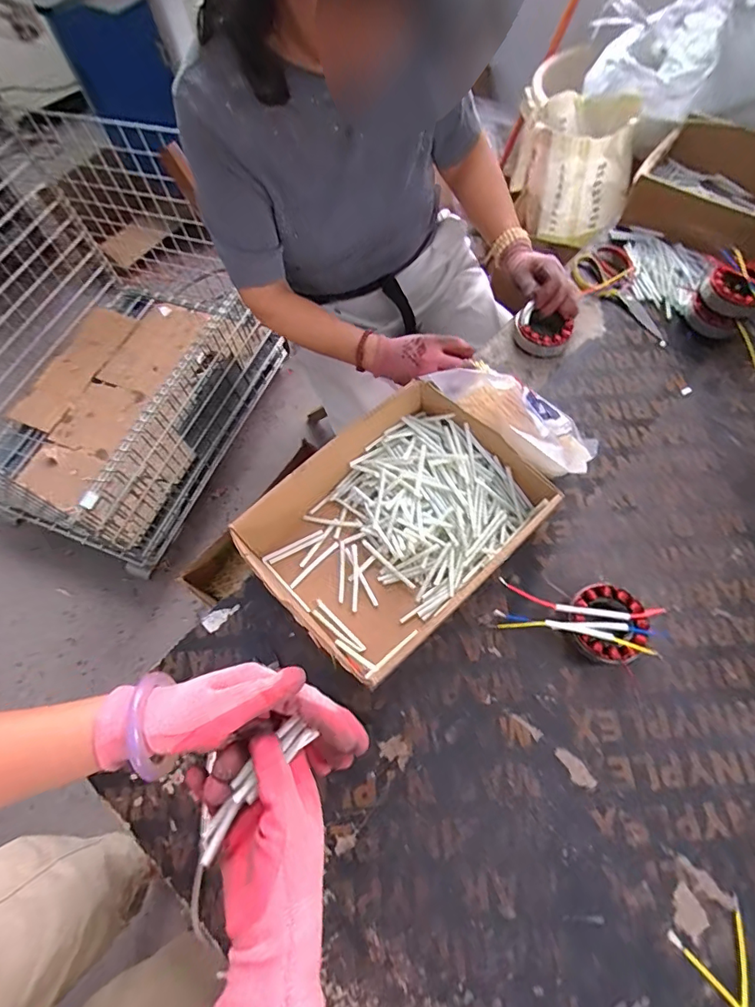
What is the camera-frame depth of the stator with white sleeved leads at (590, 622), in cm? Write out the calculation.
Edges: (499, 581), (665, 610)
Real span across the view ≈ 20.0 cm
Apparent span = √((665 − 499)² + (610 − 581)²) = 169 px
Focal length ≈ 460 px
Depth = focal length × real span / apparent span = 460 × 20.0 / 169 = 54.4 cm
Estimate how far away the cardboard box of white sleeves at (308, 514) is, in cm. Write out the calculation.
Edges: (295, 620), (492, 429)
Real span across the view ≈ 34.5 cm
Apparent span = √((492 − 295)² + (620 − 429)²) = 274 px
Depth = focal length × real span / apparent span = 460 × 34.5 / 274 = 57.9 cm
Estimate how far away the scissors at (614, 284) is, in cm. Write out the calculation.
Edges: (619, 244), (662, 347)
Real span across the view ≈ 18.6 cm
Apparent span = √((662 − 619)² + (347 − 244)²) = 112 px
Depth = focal length × real span / apparent span = 460 × 18.6 / 112 = 76.4 cm
